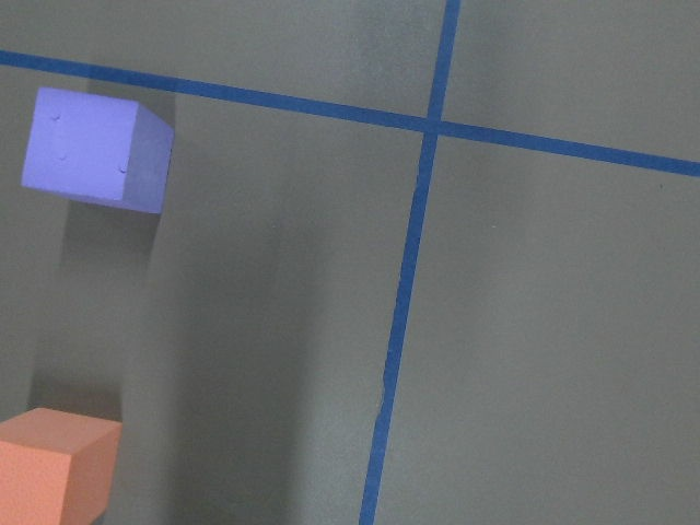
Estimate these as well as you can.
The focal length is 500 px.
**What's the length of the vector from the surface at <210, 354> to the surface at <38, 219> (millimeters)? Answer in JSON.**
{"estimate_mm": 155}

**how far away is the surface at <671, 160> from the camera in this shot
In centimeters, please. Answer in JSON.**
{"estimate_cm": 35.7}

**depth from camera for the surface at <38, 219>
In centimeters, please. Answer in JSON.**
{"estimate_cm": 35.6}

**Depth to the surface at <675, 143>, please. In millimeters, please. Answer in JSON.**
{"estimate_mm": 357}

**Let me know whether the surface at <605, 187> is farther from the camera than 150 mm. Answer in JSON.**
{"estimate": true}

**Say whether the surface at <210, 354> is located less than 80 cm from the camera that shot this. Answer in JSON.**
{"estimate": true}

